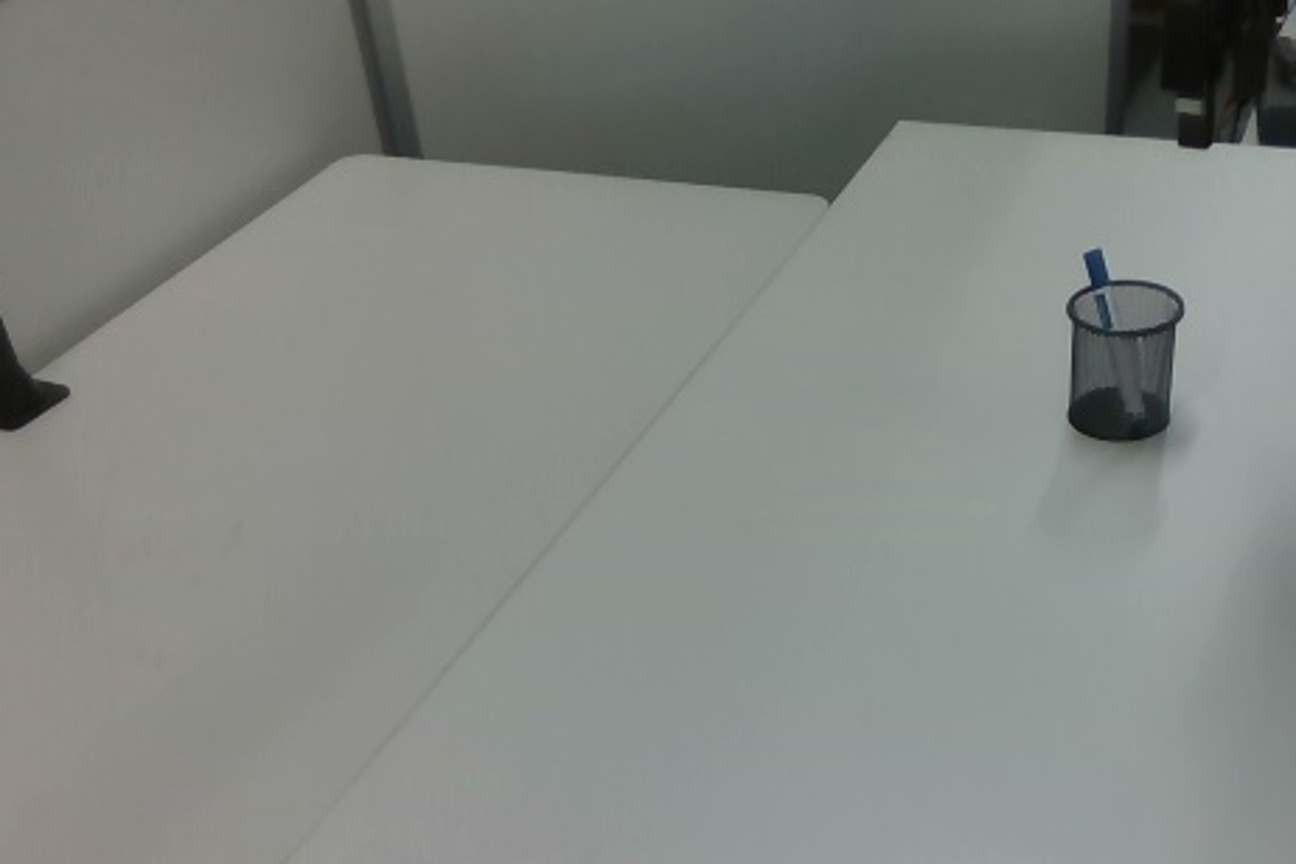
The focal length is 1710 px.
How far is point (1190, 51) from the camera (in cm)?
103.8
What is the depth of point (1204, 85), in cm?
104.8
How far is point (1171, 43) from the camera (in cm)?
104.2
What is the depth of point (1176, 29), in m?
1.037
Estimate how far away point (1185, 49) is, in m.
1.039
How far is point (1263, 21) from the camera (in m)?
1.109
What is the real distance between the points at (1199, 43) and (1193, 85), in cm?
2.5
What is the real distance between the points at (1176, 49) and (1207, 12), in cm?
2.8
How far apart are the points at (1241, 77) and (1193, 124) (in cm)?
10.0
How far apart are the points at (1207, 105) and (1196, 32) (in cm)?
5.7
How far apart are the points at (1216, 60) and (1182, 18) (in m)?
0.042
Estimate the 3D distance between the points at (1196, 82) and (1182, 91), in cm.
1.1
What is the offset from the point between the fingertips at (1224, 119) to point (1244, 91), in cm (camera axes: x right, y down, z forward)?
2.0, -2.6, 2.7
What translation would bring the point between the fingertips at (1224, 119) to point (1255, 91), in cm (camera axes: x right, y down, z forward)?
2.7, -2.5, 2.3
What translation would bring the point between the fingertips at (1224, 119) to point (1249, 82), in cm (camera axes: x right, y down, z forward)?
2.2, -3.1, 2.2
